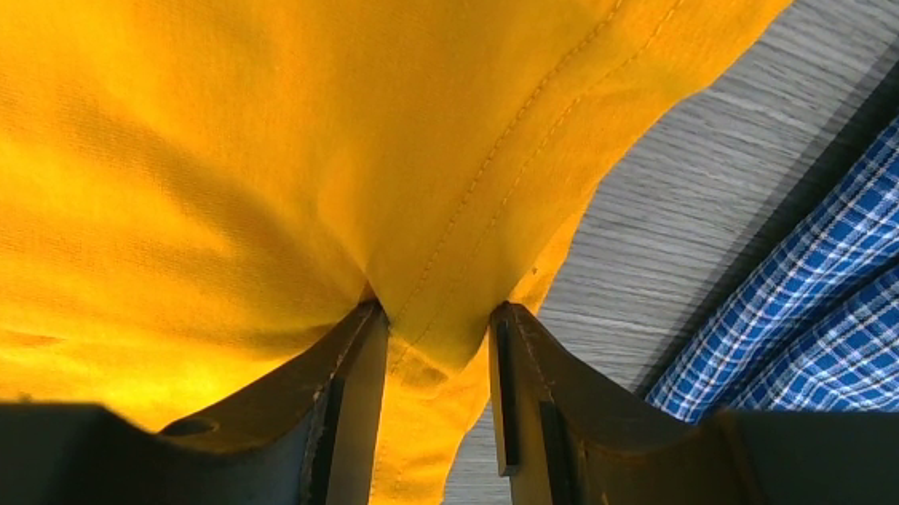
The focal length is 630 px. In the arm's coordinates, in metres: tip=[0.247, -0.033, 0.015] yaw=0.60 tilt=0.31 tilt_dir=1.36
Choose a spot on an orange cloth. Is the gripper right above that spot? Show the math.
Orange cloth: at (336, 66)
Going straight down, the gripper lands at: (436, 314)
Error right in the image ≈ -0.017 m
Error up in the image ≈ 0.064 m
Image right, in the arm's axes = (cos(yaw), sin(yaw)) = (cos(0.60), sin(0.60)) = (0.825, 0.565)
Image up, in the arm's axes = (-sin(yaw), cos(yaw)) = (-0.565, 0.825)
Move = error right × image right + error up × image up = -0.017 × (0.825, 0.565) + 0.064 × (-0.565, 0.825) = (-0.050, 0.043) m
Target = tip + move = (0.247, -0.033) + (-0.050, 0.043) = (0.197, 0.010) m
Length of the move = √((-0.050)² + 0.043²) = 0.066 m
Lined up (within 0.02 m)? 0.066 ≥ 0.02, so no
